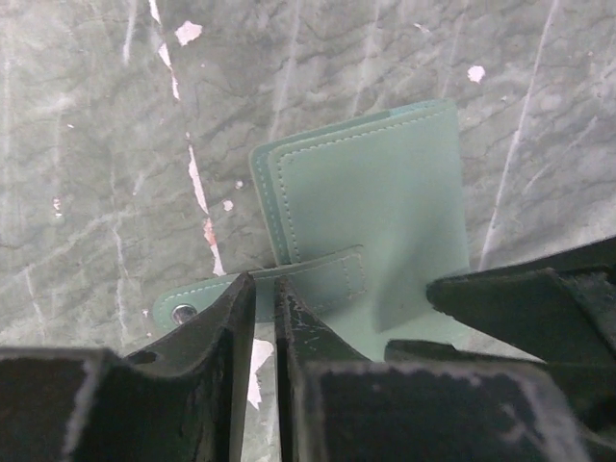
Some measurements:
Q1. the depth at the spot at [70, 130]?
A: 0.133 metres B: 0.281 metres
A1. A

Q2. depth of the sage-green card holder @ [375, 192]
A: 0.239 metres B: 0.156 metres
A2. B

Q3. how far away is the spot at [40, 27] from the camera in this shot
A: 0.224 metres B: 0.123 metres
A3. B

